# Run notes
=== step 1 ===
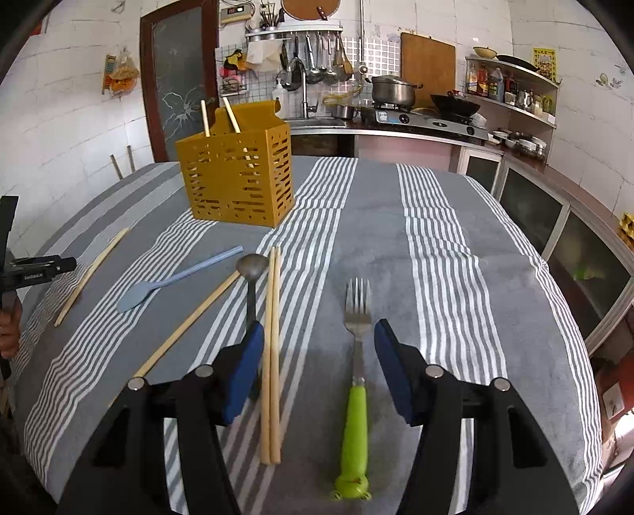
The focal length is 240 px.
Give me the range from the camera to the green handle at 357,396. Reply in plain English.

The green handle at 357,396 sits about 14.1 cm away.

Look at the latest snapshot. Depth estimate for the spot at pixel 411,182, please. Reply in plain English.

The camera is 43.2 cm from the spot at pixel 411,182.

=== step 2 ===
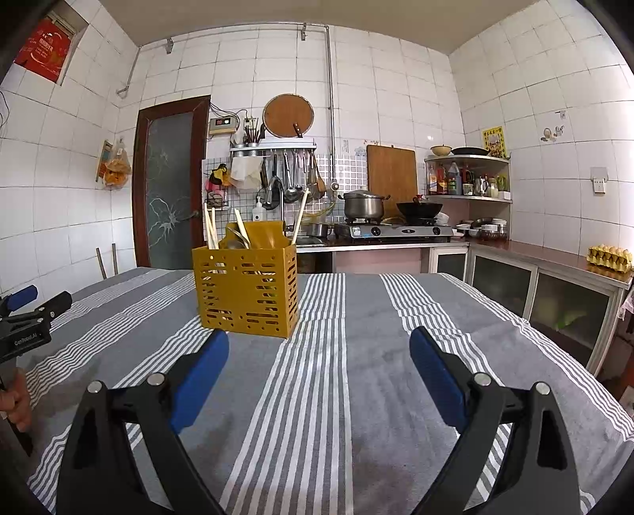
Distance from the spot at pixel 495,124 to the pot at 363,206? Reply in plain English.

approx 149.2 cm

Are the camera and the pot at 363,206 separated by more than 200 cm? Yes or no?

no

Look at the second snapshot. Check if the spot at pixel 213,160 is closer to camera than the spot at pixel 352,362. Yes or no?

no

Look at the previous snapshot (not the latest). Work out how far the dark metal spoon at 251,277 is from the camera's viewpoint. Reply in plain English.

Somewhere near 24.1 cm.

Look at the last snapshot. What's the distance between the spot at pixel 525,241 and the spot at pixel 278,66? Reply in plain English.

Close to 230.8 cm.

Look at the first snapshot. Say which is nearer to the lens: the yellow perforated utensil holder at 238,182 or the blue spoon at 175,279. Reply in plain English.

Closer: the blue spoon

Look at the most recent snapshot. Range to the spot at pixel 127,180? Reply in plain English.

It's 141.3 cm away.

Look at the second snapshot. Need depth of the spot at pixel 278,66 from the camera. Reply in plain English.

The spot at pixel 278,66 sits about 144.4 cm away.

